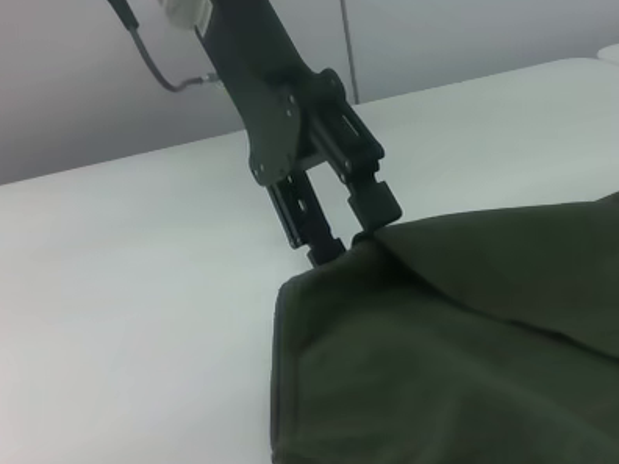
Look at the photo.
Prompt: Find the shirt and give the pixel.
Response: (563,364)

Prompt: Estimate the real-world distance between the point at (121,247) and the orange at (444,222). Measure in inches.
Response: no orange in view

